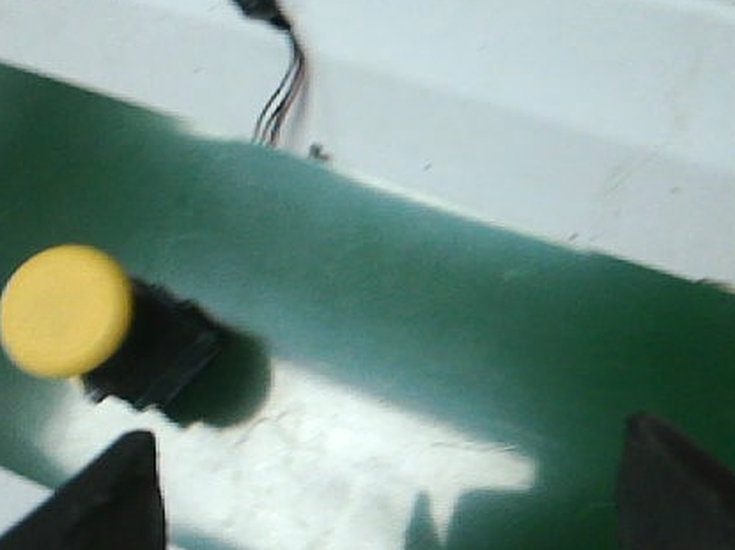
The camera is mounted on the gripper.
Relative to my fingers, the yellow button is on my left.
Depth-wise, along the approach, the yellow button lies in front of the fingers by twelve centimetres.
